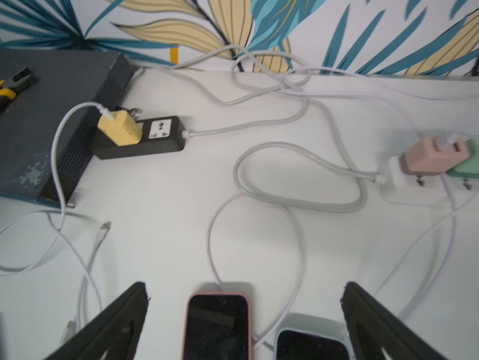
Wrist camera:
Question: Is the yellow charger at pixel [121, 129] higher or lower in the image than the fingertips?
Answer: Higher.

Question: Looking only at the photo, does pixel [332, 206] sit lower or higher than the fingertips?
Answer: Higher.

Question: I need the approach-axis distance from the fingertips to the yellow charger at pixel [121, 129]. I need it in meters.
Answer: Around 0.230 meters.

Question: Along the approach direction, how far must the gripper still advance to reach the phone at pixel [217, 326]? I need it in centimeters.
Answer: Around 6.6 centimeters.

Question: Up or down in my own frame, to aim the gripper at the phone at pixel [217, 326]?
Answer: Down.

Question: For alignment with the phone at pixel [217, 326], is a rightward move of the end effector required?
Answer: No.

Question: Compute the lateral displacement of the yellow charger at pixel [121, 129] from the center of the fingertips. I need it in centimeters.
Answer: 18.1 centimeters to the left.

